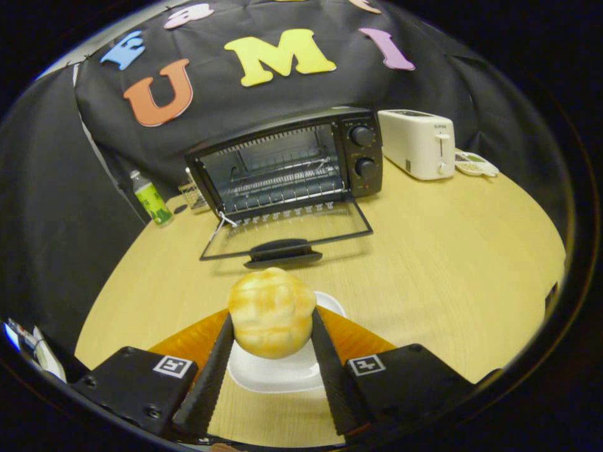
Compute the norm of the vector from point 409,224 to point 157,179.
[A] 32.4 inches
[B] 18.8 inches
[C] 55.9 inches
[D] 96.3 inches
A
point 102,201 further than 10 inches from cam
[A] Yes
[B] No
A
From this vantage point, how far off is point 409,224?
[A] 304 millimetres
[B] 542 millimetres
A
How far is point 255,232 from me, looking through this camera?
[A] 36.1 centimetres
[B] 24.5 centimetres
A
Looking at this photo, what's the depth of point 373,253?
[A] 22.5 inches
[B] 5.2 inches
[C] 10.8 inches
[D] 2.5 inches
C
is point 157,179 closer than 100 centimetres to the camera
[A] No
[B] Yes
B
